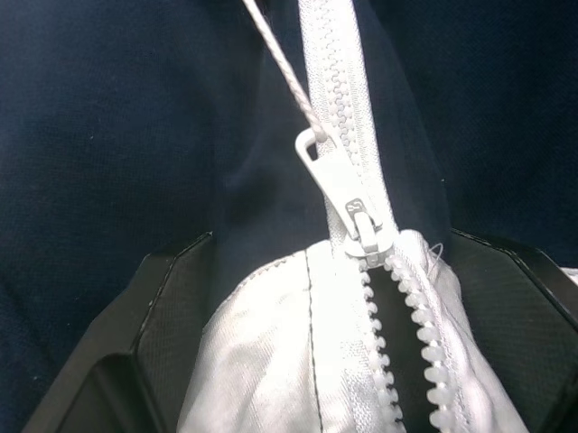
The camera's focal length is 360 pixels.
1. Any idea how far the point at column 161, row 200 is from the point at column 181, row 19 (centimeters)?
5.1 centimeters.
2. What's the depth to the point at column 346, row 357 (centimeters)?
7.0 centimeters.
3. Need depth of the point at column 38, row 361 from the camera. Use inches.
3.0 inches.
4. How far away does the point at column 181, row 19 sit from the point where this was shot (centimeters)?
9.8 centimeters.
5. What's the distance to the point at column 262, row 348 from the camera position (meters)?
0.076 meters.
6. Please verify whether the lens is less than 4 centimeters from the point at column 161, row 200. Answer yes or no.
No.
